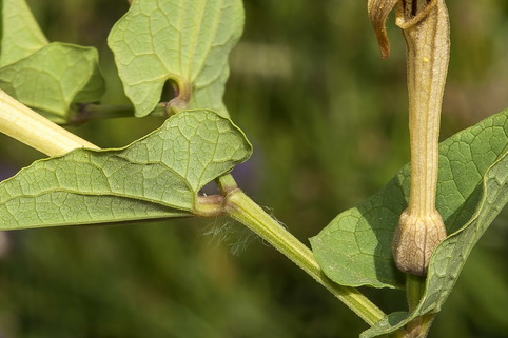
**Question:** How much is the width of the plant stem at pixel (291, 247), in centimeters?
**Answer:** 0.2cm.

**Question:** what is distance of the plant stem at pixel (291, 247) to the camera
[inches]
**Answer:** 6.6in.

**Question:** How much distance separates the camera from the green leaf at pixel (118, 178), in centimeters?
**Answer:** 16.2cm.

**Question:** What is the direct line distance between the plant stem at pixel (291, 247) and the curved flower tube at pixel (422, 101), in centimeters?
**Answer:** 2.2cm.

